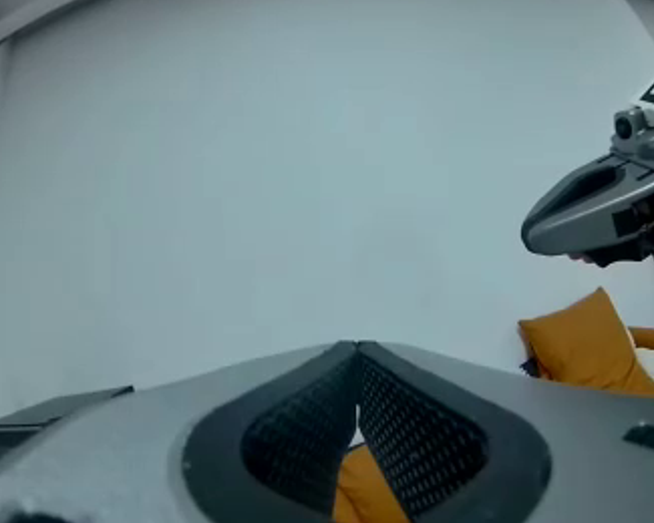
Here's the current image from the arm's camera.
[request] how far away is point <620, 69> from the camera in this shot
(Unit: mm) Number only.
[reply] 1018
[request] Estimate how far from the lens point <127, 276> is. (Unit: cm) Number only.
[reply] 94.6
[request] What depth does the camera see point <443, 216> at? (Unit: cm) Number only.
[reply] 97.5
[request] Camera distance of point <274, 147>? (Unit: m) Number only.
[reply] 0.972
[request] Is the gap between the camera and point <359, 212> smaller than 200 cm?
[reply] Yes
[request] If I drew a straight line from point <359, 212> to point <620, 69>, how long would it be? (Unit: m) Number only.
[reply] 1.754
